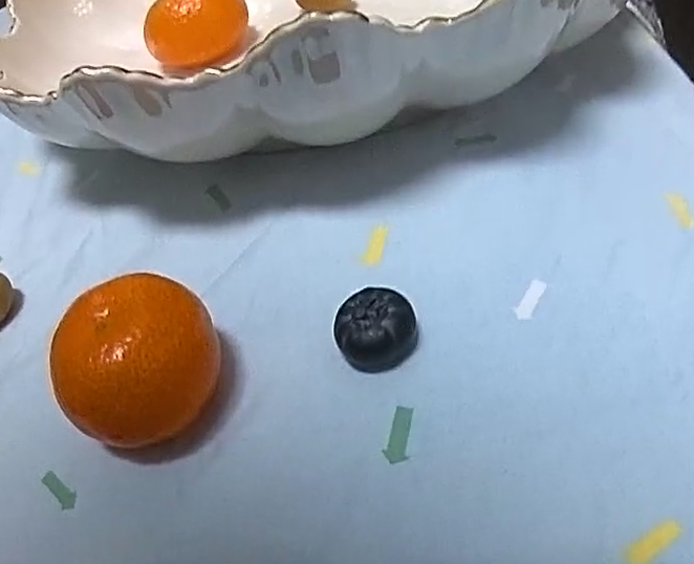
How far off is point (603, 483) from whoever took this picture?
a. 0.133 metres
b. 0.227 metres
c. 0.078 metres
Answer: a. 0.133 metres
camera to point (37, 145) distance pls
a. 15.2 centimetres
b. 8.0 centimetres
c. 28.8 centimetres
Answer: c. 28.8 centimetres
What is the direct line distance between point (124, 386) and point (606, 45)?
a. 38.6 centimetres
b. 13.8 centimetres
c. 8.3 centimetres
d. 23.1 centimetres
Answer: d. 23.1 centimetres
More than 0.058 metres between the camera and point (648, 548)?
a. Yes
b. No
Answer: a. Yes
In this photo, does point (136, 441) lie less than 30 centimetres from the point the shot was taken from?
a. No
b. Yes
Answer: b. Yes
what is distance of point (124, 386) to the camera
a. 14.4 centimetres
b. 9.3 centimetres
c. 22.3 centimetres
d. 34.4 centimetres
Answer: a. 14.4 centimetres
